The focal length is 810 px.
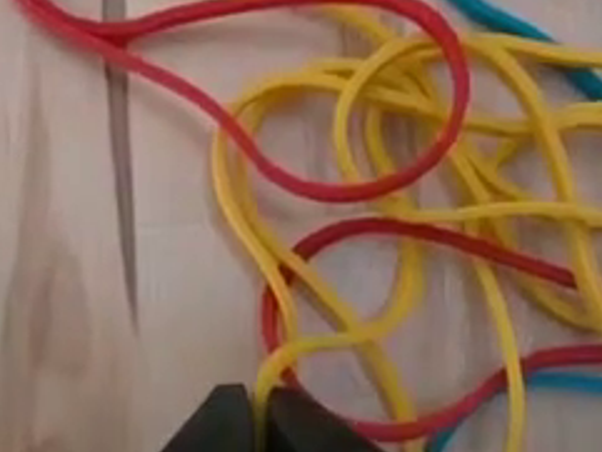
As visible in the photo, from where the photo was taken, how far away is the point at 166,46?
0.12 m

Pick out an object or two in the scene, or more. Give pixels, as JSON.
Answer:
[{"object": "yellow rubber band", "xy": [278, 360]}]

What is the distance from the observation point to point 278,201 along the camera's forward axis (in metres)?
0.12

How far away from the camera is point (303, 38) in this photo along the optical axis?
127 mm

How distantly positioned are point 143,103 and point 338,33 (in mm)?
32

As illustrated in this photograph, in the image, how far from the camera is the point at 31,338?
0.11 m

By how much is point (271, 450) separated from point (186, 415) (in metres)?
0.03

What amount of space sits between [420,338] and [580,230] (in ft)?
0.09

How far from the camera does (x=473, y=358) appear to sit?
12.0 centimetres

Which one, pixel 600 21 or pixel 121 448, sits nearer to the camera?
pixel 121 448

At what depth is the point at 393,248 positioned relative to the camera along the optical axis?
0.12 metres

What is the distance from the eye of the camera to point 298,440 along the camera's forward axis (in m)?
0.09

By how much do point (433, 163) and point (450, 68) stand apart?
1.7 cm

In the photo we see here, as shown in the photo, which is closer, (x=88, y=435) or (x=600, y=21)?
(x=88, y=435)

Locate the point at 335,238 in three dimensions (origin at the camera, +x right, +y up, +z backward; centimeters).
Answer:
(0.5, -0.2, -12.0)

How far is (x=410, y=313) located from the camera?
120 mm

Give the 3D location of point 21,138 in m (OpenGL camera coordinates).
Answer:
(-0.042, 0.013, -0.118)
